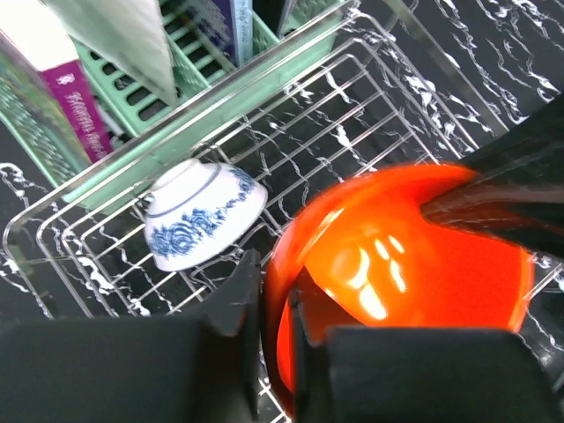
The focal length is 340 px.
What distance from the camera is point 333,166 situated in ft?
1.34

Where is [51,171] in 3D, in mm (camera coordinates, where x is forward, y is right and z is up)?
(301, -205, 38)

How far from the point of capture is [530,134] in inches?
3.80

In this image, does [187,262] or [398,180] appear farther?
[187,262]

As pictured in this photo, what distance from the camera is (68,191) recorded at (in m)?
0.28

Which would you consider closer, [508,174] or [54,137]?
[508,174]

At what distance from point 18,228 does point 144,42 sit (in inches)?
7.54

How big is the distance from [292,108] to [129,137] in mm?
190

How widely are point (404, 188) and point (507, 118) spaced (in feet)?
1.32

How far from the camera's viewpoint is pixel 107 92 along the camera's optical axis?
39.0cm

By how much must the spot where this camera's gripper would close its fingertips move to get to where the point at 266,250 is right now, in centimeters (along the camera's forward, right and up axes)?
(23.9, -1.7, -2.1)

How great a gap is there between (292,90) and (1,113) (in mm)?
290

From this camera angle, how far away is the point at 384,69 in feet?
1.41

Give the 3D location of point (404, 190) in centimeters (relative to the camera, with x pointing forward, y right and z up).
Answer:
(13.6, 4.8, 1.0)

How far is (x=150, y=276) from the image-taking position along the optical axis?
0.38 m

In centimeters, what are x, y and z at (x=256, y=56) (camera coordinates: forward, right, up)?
(30.2, -2.3, 13.9)

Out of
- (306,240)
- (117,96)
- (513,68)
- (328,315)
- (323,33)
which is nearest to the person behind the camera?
(328,315)

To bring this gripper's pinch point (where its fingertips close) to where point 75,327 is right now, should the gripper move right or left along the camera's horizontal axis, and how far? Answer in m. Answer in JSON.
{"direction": "left", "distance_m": 0.018}

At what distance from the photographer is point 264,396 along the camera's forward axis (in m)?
0.37

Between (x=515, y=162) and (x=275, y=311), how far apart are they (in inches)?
3.30

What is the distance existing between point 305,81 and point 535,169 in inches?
14.30

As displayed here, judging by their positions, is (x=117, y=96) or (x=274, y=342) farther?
(x=117, y=96)

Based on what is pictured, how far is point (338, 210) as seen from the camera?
112mm

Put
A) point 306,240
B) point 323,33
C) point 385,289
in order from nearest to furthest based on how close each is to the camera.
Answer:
point 306,240, point 385,289, point 323,33

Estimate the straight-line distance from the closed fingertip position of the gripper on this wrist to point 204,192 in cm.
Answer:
13.8

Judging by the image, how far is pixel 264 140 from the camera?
0.41 metres

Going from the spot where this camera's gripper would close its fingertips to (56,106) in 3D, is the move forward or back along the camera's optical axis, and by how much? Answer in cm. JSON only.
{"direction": "forward", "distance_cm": 8.6}
